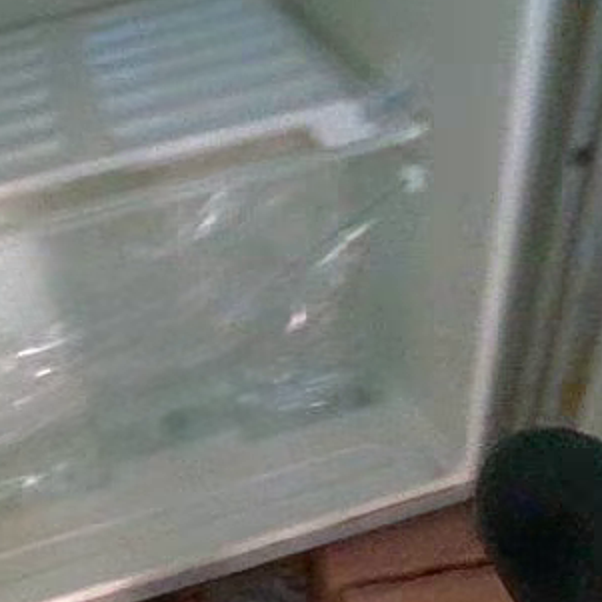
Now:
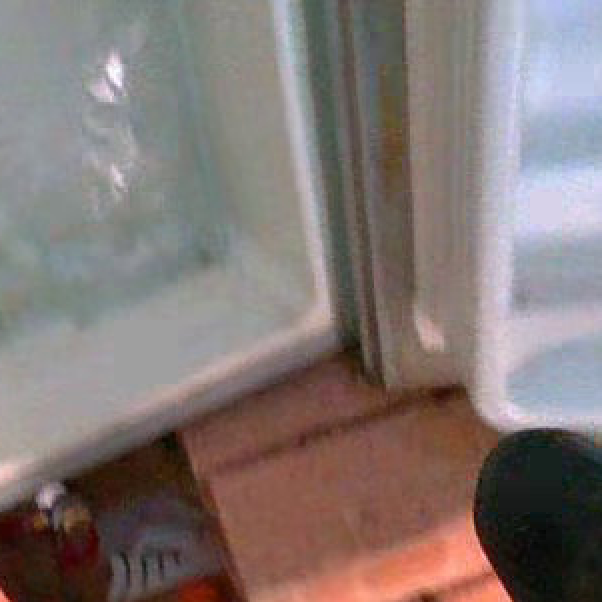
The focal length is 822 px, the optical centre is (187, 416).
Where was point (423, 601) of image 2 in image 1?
out of view
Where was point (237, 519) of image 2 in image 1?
out of view
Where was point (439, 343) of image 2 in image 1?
hidden
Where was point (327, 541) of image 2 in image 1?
out of view
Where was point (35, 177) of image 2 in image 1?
[238, 327]
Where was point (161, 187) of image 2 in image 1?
[336, 343]
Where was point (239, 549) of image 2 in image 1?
out of view
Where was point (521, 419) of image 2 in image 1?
out of view
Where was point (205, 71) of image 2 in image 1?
[395, 262]
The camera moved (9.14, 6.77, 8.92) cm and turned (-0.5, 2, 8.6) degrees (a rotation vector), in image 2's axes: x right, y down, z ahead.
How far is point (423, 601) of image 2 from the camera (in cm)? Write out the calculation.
Match in image 1: out of view, so can't triangulate
Depth by eye ≈ 46.2 cm
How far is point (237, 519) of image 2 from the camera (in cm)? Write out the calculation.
Match in image 1: out of view, so can't triangulate
Depth by eye ≈ 45.4 cm
